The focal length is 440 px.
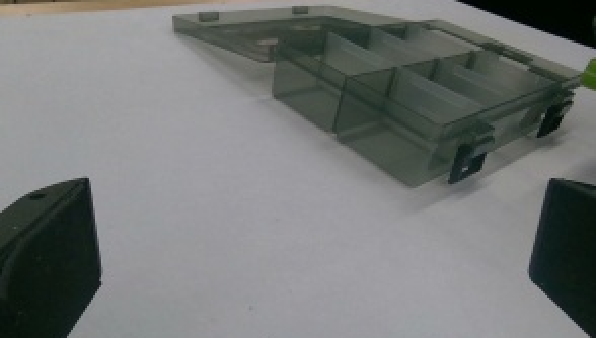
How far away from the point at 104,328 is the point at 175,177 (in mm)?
92

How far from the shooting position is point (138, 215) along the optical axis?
19.2cm

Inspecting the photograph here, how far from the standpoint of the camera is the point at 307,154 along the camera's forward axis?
10.22 inches

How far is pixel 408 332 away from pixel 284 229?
0.225 ft

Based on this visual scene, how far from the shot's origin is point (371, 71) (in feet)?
0.898

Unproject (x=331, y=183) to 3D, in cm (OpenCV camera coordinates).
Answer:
(1.8, 0.8, 24.1)

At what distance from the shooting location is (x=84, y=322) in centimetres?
14.4

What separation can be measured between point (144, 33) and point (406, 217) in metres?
0.278

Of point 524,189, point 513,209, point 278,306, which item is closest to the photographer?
point 278,306

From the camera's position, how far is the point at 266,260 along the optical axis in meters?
0.185

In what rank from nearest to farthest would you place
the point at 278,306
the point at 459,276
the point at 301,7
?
the point at 278,306
the point at 459,276
the point at 301,7

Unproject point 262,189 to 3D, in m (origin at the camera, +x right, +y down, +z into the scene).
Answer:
(-0.019, 0.011, 0.225)

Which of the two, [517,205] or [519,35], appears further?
[519,35]

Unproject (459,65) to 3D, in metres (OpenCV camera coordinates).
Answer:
(0.109, -0.070, 0.311)

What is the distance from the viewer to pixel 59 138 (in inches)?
8.99

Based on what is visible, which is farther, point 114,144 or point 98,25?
point 98,25

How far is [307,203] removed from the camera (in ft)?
0.729

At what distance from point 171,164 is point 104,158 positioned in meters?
0.034

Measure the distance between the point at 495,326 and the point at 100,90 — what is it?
0.846ft

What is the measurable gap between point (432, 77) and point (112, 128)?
0.219 metres

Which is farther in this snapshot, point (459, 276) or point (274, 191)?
point (274, 191)

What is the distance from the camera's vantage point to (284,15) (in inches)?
18.96

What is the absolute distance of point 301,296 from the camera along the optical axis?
17.2cm
